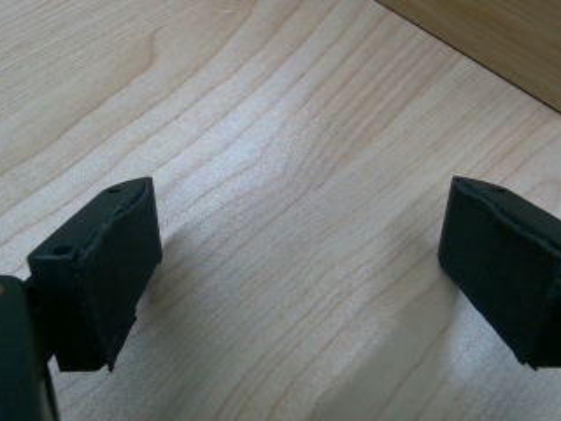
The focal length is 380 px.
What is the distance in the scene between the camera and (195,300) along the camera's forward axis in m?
0.096

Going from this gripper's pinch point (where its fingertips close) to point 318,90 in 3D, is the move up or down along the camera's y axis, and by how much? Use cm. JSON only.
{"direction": "up", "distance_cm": 3.5}

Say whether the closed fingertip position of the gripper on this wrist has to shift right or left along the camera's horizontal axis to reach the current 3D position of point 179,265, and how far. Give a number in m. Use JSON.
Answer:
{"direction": "left", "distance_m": 0.030}

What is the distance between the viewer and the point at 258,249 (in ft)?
0.335

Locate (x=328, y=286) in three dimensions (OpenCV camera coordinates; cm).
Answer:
(1.2, 2.0, 9.8)

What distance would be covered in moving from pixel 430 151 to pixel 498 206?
0.049m

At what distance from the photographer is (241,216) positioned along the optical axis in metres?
0.106

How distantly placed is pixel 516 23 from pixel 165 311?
5.14 inches

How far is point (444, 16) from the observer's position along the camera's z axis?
0.130 meters

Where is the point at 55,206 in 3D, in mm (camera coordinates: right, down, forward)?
(-64, -1, 106)

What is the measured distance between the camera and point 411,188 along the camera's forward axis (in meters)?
0.111

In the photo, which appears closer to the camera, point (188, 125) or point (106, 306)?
point (106, 306)

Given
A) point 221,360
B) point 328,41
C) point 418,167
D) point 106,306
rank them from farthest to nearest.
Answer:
point 328,41
point 418,167
point 221,360
point 106,306

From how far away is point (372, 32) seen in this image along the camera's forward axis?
137mm

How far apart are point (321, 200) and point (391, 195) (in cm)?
2.0

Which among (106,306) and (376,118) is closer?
(106,306)

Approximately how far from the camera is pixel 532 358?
63mm

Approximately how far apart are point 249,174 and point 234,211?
13 mm

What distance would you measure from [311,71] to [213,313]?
85 mm

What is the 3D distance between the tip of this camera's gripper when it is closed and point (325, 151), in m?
0.018

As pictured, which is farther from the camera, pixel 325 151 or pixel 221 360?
pixel 325 151

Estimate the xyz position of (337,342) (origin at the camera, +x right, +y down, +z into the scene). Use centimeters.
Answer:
(1.4, 3.2, 9.3)

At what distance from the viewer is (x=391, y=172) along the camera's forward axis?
0.113 m

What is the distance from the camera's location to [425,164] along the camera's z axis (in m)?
0.115

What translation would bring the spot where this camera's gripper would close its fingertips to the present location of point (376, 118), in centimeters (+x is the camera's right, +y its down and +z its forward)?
(2.7, -2.5, 1.4)

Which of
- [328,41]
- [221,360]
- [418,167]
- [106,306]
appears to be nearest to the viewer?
[106,306]

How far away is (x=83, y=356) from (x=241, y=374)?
37 mm
